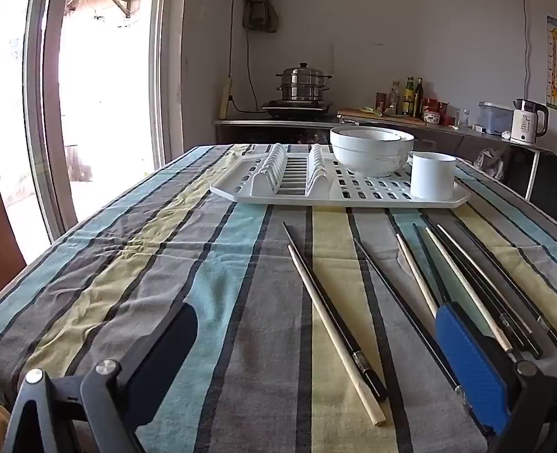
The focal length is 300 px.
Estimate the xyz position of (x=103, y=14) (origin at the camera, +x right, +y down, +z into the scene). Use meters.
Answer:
(-1.736, -1.945, 1.881)

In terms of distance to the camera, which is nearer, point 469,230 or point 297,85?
point 469,230

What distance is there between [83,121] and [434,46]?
317.5cm

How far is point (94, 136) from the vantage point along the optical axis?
8.049ft

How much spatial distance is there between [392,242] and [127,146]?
1.551 meters

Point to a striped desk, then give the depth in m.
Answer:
[175,274], 0.255 m

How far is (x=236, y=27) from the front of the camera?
1443 mm

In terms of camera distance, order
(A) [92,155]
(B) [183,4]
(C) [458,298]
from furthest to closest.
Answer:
(A) [92,155] > (B) [183,4] > (C) [458,298]

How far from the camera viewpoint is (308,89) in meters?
1.450

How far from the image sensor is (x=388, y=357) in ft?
0.547

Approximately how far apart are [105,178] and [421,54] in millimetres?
2891

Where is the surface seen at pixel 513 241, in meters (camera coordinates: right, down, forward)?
(0.297, 0.022, 0.290)

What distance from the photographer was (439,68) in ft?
4.639

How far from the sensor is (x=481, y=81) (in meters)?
1.342

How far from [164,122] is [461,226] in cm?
129.6

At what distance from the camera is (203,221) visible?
0.355 meters

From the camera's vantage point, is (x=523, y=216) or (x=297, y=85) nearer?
(x=523, y=216)

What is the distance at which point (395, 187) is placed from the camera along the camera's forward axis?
446mm
